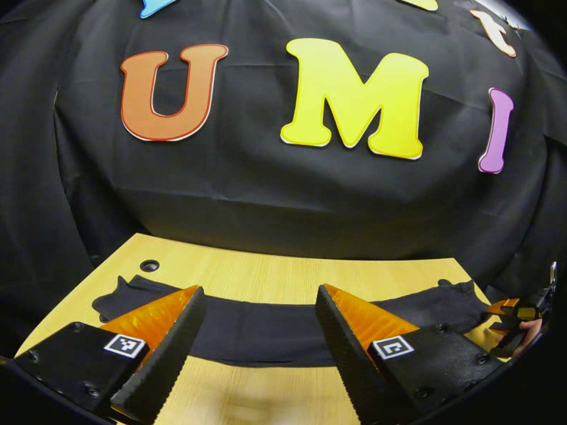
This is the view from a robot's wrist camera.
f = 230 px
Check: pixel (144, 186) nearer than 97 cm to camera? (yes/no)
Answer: yes
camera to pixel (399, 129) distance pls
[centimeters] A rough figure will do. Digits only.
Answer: 46
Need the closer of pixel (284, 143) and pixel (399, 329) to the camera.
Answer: pixel (399, 329)
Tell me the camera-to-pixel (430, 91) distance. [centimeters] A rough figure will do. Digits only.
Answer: 41
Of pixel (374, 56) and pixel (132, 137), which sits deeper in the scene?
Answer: pixel (132, 137)
